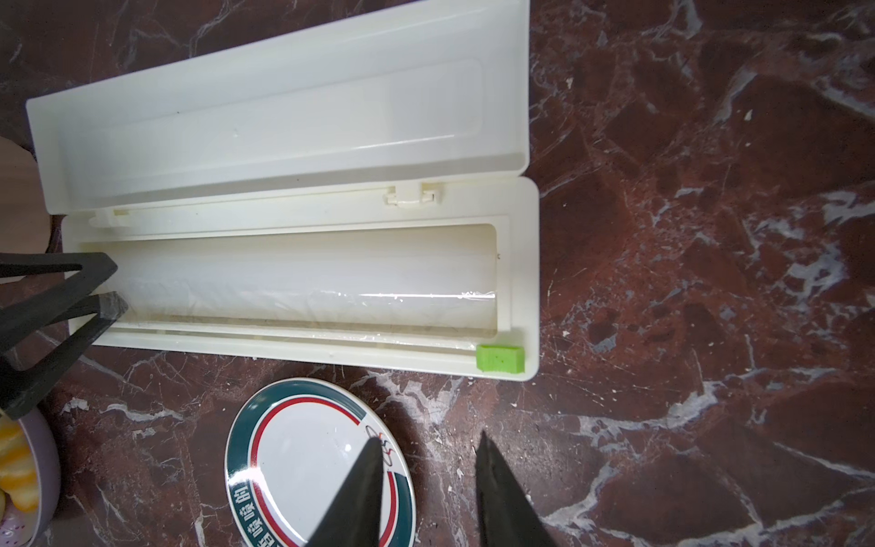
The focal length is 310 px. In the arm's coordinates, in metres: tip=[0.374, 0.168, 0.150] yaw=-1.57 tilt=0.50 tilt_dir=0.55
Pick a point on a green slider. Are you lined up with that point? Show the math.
Green slider: at (501, 358)
Spot straight below the gripper: (464, 376)
Offset right in the picture ≈ 0.019 m
Offset up in the picture ≈ 0.012 m
Picture right, in the arm's axes = (cos(yaw), sin(yaw)) = (cos(-1.57), sin(-1.57)) = (0.001, -1.000)
Picture up, in the arm's axes = (-sin(yaw), cos(yaw)) = (1.000, 0.001)
Move = offset right × picture right + offset up × picture up = 0.019 × (0.001, -1.000) + 0.012 × (1.000, 0.001) = (0.012, -0.019) m
Target = tip + move = (0.374, 0.168) + (0.012, -0.019) = (0.386, 0.149) m
Distance to move = √(0.012² + (-0.019)²) = 0.022 m
Lined up (within 0.02 m)? 0.022 ≥ 0.02, so no
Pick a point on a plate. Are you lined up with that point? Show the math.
Plate: at (312, 463)
Spot straight below the gripper: (464, 376)
Offset right in the picture ≈ -0.147 m
Offset up in the picture ≈ -0.113 m
Picture right, in the arm's axes = (cos(yaw), sin(yaw)) = (cos(-1.57), sin(-1.57)) = (0.001, -1.000)
Picture up, in the arm's axes = (-sin(yaw), cos(yaw)) = (1.000, 0.001)
Move = offset right × picture right + offset up × picture up = -0.147 × (0.001, -1.000) + (-0.113) × (1.000, 0.001) = (-0.113, 0.147) m
Target = tip + move = (0.374, 0.168) + (-0.113, 0.147) = (0.261, 0.315) m
Distance to move = √((-0.113)² + 0.147²) = 0.185 m
Lined up (within 0.02 m)? 0.185 ≥ 0.02, so no
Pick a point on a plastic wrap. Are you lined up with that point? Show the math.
Plastic wrap: at (307, 294)
Spot straight below the gripper: (464, 376)
Offset right in the picture ≈ -0.097 m
Offset up in the picture ≈ 0.035 m
Picture right, in the arm's axes = (cos(yaw), sin(yaw)) = (cos(-1.57), sin(-1.57)) = (0.001, -1.000)
Picture up, in the arm's axes = (-sin(yaw), cos(yaw)) = (1.000, 0.001)
Move = offset right × picture right + offset up × picture up = -0.097 × (0.001, -1.000) + 0.035 × (1.000, 0.001) = (0.035, 0.097) m
Target = tip + move = (0.374, 0.168) + (0.035, 0.097) = (0.409, 0.265) m
Distance to move = √(0.035² + 0.097²) = 0.103 m
Lined up (within 0.02 m)? 0.103 ≥ 0.02, so no
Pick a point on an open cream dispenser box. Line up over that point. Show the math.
Open cream dispenser box: at (285, 118)
Spot straight below the gripper: (464, 376)
Offset right in the picture ≈ -0.103 m
Offset up in the picture ≈ 0.130 m
Picture right, in the arm's axes = (cos(yaw), sin(yaw)) = (cos(-1.57), sin(-1.57)) = (0.001, -1.000)
Picture up, in the arm's axes = (-sin(yaw), cos(yaw)) = (1.000, 0.001)
Move = offset right × picture right + offset up × picture up = -0.103 × (0.001, -1.000) + 0.130 × (1.000, 0.001) = (0.130, 0.103) m
Target = tip + move = (0.374, 0.168) + (0.130, 0.103) = (0.504, 0.271) m
Distance to move = √(0.130² + 0.103²) = 0.166 m
Lined up before the move (within 0.02 m)? 0.166 ≥ 0.02, so no
